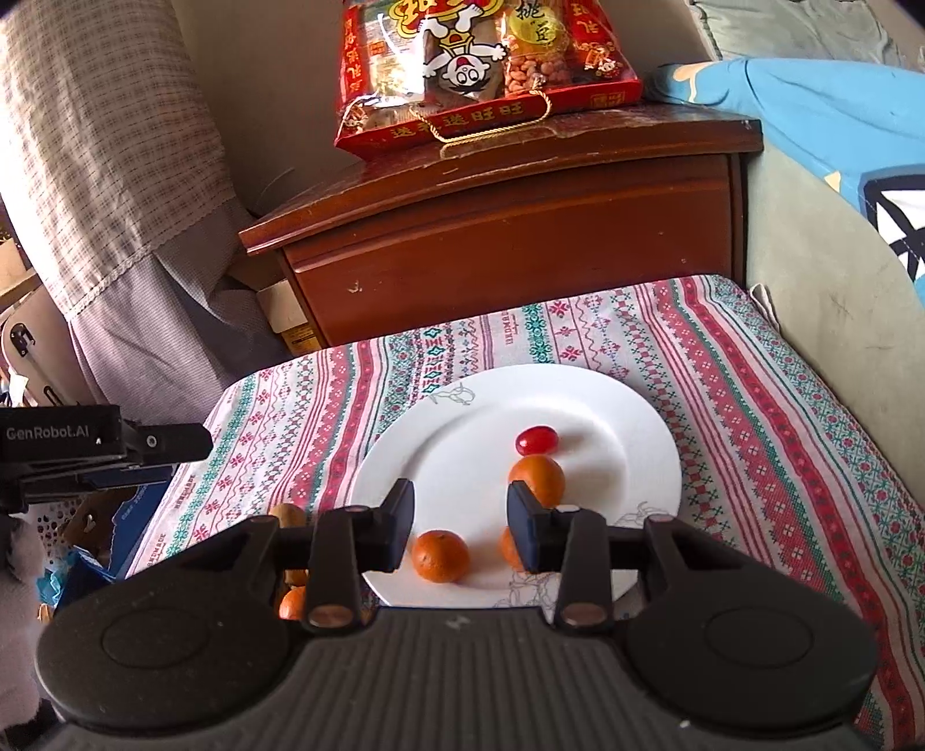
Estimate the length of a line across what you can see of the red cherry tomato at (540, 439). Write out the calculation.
True size ≈ 2.8 cm
Edge pixels: (515, 442), (558, 438)
Apparent size = sqrt((558 - 515)^2 + (442 - 438)^2) = 43 px
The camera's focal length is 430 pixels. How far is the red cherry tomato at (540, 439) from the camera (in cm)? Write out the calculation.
Distance from the camera = focal length * true size / apparent size = 430 * 2.8 / 43 = 28.0 cm
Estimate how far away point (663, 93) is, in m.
0.42
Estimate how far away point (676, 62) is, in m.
0.49
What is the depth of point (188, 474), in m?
0.37
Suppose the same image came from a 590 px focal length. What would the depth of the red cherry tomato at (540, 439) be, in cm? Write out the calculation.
Distance from the camera = focal length * true size / apparent size = 590 * 2.8 / 43 = 38.4 cm
